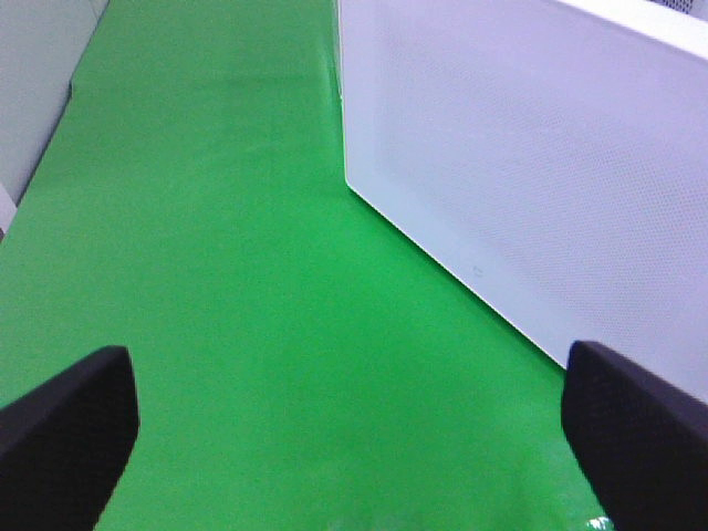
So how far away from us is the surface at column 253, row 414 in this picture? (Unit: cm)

roughly 40.7cm

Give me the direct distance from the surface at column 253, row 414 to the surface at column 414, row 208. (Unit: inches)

roughly 8.5in

